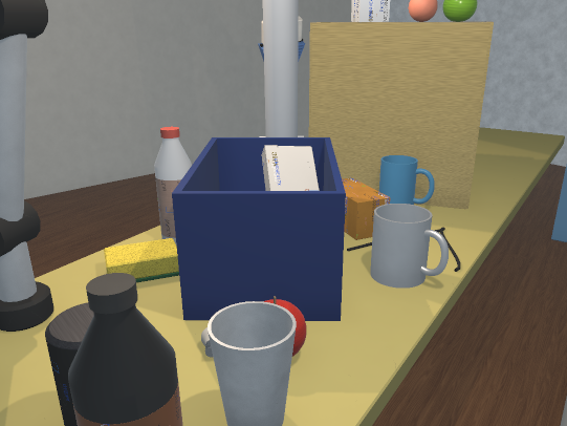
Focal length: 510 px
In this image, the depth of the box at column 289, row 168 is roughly 71.1 centimetres.
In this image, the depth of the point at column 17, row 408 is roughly 50.2 centimetres.
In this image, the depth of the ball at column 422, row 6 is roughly 100.6 centimetres.
